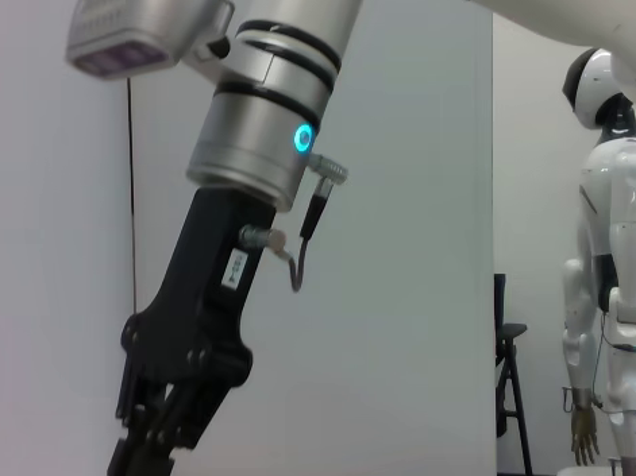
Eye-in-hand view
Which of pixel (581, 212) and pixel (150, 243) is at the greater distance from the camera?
pixel (581, 212)

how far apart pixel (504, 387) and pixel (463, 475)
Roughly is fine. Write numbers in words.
one thousand seven hundred seventy millimetres

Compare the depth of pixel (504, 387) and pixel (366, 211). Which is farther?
pixel (504, 387)

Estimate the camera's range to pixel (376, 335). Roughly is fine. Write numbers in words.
eight hundred ninety-nine millimetres

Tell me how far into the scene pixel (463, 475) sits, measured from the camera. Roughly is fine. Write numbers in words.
eight hundred eighty-nine millimetres

